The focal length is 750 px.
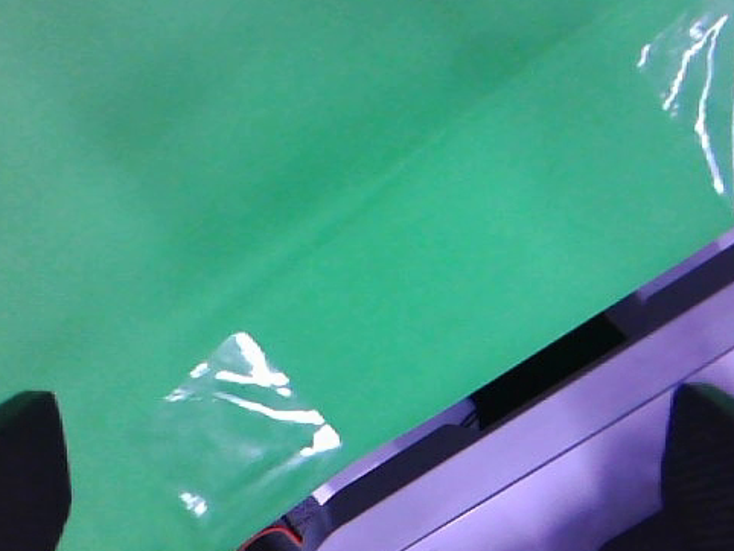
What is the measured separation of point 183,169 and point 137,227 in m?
0.025

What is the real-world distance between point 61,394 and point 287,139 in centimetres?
12.1

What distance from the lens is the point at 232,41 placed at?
9.13 inches

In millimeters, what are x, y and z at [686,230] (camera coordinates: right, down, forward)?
(113, -16, 267)

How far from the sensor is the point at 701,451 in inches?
4.37

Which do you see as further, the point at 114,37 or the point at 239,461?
the point at 239,461

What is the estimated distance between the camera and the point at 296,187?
0.250m

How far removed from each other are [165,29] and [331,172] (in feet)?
0.222

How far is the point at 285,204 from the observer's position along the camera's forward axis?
252 mm

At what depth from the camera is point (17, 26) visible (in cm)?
22.5

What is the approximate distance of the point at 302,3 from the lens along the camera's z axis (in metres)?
0.230

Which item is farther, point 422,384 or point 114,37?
point 422,384

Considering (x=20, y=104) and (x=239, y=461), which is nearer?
(x=20, y=104)

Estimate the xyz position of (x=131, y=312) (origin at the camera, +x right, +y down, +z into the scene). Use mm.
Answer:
(-80, 13, 258)

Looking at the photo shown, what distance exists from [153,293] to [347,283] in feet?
0.218

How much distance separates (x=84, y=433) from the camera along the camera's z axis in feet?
0.890

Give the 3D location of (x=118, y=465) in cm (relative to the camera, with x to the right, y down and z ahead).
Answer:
(-9.0, 6.8, 27.6)

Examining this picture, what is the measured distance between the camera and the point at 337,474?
291 mm

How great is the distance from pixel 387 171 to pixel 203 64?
0.223ft

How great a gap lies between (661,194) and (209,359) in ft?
0.553

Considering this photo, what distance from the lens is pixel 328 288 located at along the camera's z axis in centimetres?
26.3
